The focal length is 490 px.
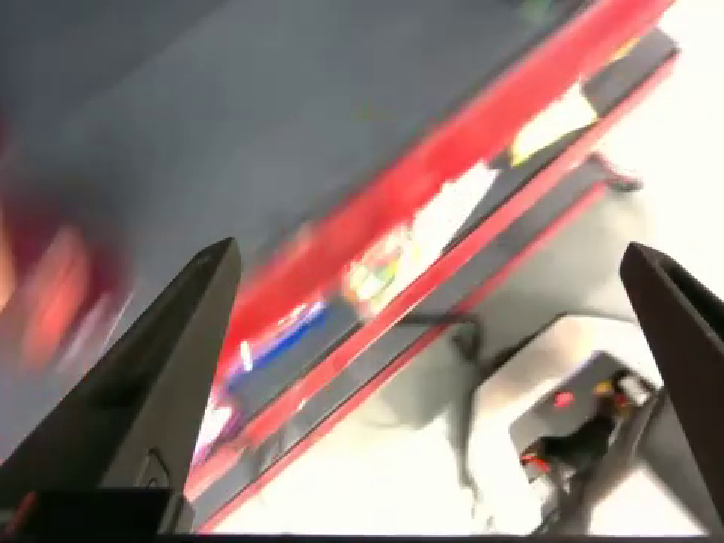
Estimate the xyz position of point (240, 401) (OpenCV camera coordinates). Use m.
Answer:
(-0.158, 0.172, 0.655)

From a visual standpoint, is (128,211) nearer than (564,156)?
Yes

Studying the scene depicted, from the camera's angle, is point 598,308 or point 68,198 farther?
point 598,308

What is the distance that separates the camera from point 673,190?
126.8 centimetres

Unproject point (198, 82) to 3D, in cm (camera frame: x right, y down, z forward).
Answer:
(-9.7, -11.3, 30.3)

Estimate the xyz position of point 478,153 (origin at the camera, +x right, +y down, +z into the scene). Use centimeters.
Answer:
(7.4, -7.5, 31.1)

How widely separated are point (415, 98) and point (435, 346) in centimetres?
98.9

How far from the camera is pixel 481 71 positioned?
0.930 ft

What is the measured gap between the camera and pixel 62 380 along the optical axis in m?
0.264

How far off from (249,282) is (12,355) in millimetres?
129

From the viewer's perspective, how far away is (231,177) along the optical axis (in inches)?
11.18

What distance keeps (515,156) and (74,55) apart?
1.828 feet

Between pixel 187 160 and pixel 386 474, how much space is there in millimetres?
1030

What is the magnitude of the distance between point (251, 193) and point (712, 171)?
1.432 meters

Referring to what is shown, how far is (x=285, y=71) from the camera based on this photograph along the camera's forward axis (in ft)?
0.980

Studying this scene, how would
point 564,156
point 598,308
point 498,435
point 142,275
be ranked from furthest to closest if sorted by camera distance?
point 598,308 > point 498,435 > point 564,156 > point 142,275

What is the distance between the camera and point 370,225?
29.5cm

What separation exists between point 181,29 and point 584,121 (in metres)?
0.590

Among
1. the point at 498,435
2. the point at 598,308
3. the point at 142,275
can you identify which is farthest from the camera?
the point at 598,308

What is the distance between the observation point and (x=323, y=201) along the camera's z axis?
0.898 ft

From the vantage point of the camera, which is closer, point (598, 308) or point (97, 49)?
point (97, 49)

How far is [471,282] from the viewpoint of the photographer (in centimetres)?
110.2

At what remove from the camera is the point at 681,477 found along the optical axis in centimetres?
31.3
